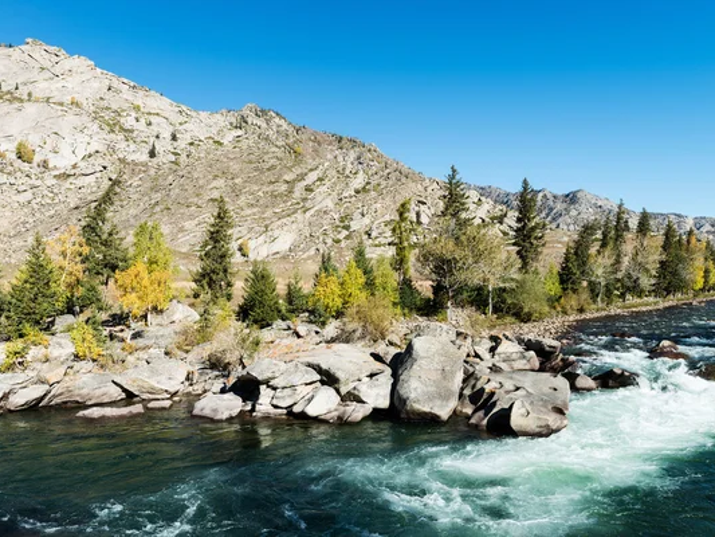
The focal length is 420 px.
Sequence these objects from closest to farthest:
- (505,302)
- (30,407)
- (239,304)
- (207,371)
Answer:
(30,407) < (207,371) < (239,304) < (505,302)

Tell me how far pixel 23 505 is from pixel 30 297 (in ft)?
110

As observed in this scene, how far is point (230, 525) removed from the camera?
13918 millimetres

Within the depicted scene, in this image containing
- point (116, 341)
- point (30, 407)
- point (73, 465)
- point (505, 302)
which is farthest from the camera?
point (505, 302)

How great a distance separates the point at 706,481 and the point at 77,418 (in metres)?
31.1

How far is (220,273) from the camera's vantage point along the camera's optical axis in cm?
5608

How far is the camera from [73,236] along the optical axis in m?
53.8

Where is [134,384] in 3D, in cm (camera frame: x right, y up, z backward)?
(-1519, -792, -2844)

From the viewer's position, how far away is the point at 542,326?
179ft

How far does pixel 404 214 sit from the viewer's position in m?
69.1

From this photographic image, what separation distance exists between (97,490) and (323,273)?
1616 inches

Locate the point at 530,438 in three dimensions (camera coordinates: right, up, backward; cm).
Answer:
(840, -826, -2080)

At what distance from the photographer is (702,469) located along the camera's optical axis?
1749cm

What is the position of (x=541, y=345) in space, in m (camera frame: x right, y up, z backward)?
(15.56, -6.55, -36.28)

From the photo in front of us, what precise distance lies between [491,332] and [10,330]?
4996 cm

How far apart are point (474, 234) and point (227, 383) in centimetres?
4071

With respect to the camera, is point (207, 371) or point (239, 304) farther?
point (239, 304)

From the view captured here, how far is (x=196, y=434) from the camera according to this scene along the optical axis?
72.9 feet

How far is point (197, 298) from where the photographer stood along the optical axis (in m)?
55.7

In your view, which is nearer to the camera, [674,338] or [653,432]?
[653,432]

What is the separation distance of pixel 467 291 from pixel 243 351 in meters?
40.1

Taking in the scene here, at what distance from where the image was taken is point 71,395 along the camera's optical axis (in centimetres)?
2743

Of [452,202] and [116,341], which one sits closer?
[116,341]
